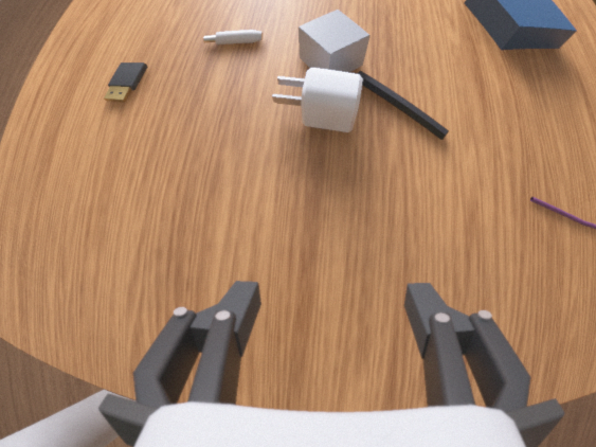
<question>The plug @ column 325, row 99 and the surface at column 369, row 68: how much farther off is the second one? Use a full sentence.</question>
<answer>How much farther the surface at column 369, row 68 is than the plug @ column 325, row 99 from the camera: 4.1 cm.</answer>
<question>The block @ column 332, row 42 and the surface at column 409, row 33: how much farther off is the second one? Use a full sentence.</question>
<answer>How much farther the surface at column 409, row 33 is than the block @ column 332, row 42 from the camera: 3.7 cm.</answer>
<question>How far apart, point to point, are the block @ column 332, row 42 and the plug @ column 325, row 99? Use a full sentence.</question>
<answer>A straight line from the block @ column 332, row 42 to the plug @ column 325, row 99 would be 4.5 cm long.</answer>
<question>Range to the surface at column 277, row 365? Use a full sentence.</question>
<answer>From where the picture was taken, the surface at column 277, row 365 is about 15.4 cm away.</answer>
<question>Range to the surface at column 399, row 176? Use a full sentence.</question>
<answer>Along the camera's viewing axis, the surface at column 399, row 176 is 16.9 cm out.</answer>
